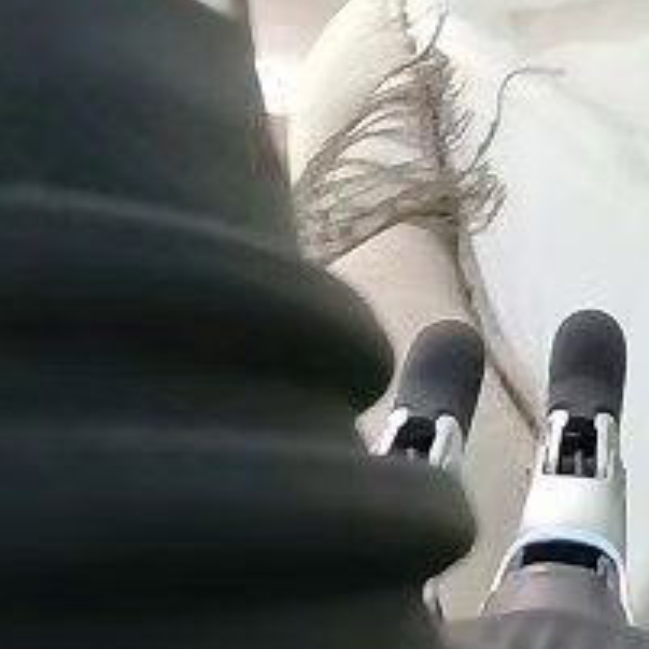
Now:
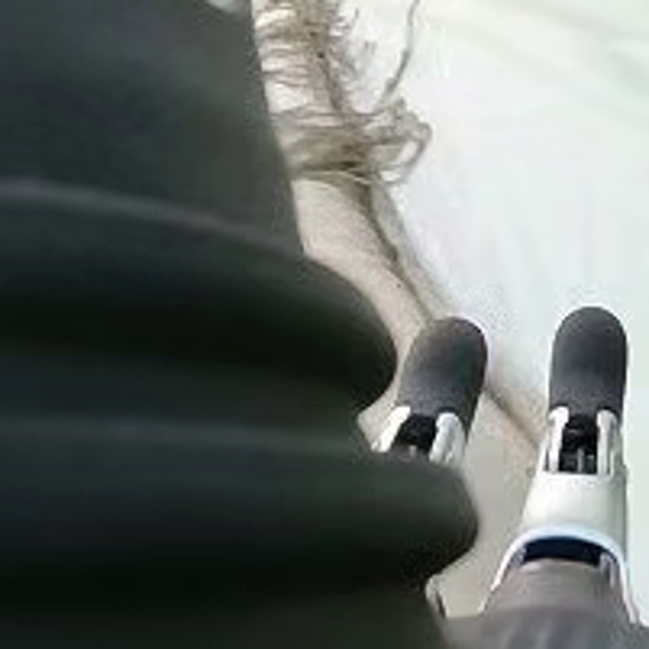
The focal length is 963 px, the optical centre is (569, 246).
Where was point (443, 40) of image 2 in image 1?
[519, 119]
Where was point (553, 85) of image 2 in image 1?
[590, 168]
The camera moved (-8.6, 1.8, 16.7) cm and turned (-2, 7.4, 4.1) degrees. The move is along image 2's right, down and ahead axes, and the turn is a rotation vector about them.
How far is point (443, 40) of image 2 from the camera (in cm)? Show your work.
Match in image 1: (519, 119)
Lens distortion: small
Without the rotation = (519, 119) rotated by (2, -7.4, -4.1) degrees = (382, 91)
Shift in x = 382 - 443 = -61 px
Pixels from centre = 382 - 569 = -187 px
Depth = (focal length * move right - pixels from centre * move ahead) / shift = (963 * (-8.6) - (-187) * 16.7) / (-61) = (-8281.8 - (-3122.9)) / (-61) = -5158.9 / (-61) = 84.6 cm
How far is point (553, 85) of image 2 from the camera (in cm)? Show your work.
Match in image 1: (590, 168)
Lens distortion: small
Without the rotation = (590, 168) rotated by (2, -7.4, -4.1) degrees = (458, 137)
Shift in x = 458 - 553 = -95 px
Pixels from centre = 458 - 569 = -111 px
Depth = (focal length * move right - pixels from centre * move ahead) / shift = (963 * (-8.6) - (-111) * 16.7) / (-95) = (-8281.8 - (-1853.7)) / (-95) = -6428.1 / (-95) = 67.7 cm
